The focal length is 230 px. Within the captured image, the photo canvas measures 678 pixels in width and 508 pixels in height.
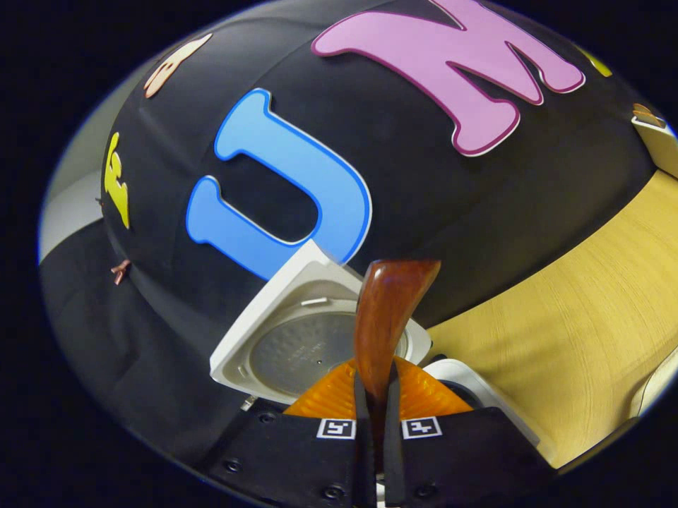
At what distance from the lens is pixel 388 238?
1.073 feet

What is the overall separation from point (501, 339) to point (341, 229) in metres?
0.40

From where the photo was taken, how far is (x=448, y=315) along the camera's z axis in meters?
0.46

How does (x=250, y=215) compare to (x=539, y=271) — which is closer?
(x=250, y=215)

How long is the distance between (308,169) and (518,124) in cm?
29.3

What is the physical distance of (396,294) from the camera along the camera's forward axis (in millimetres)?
86

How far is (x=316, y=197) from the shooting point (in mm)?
293

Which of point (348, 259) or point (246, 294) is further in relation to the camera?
point (246, 294)

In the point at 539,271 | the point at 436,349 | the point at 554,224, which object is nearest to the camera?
the point at 554,224

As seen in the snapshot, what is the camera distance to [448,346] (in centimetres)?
46.5

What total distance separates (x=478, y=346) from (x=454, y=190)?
1.248 ft

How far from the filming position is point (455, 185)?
0.26m

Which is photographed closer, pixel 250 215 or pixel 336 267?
pixel 336 267

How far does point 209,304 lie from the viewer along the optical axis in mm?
473

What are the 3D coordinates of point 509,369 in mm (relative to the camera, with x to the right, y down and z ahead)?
(303, 242, 271)

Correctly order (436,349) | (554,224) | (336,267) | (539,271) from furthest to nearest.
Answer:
1. (436,349)
2. (539,271)
3. (554,224)
4. (336,267)

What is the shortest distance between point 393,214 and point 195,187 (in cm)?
32.1

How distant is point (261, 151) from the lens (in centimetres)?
26.0

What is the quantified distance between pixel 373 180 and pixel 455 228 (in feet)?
0.48

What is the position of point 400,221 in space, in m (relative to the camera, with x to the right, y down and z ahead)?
(0.086, -0.052, 0.306)

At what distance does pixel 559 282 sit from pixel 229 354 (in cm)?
56.4

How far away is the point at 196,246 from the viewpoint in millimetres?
373

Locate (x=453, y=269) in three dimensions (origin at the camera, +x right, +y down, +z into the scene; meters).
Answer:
(0.200, 0.031, 0.358)
